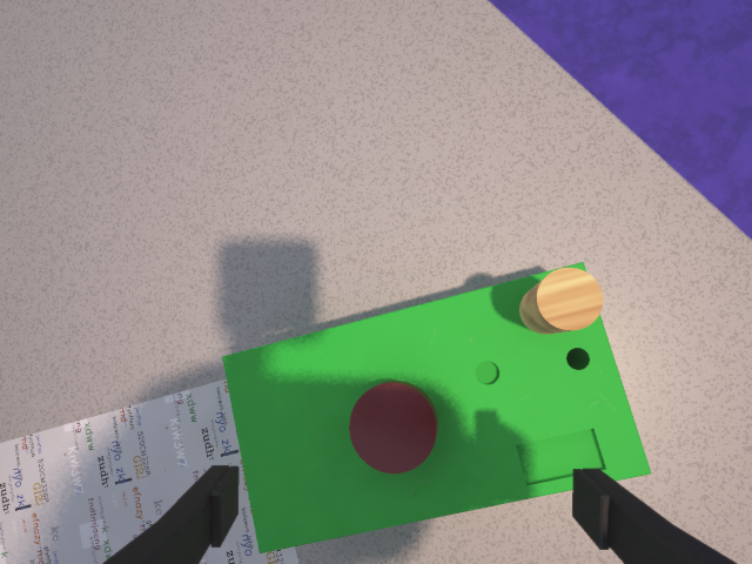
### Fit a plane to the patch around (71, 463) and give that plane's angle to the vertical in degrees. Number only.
90

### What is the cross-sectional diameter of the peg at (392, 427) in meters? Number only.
0.037

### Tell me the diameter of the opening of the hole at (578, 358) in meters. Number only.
0.009

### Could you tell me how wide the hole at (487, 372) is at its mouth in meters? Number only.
0.010

